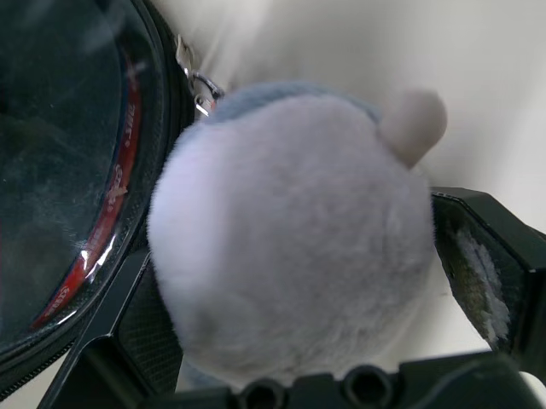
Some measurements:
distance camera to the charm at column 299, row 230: 2.6 in
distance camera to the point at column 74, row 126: 4.5 in
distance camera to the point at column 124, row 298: 2.6 in
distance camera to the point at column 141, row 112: 4.6 in
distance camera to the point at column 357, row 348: 2.8 in
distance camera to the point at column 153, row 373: 2.6 in
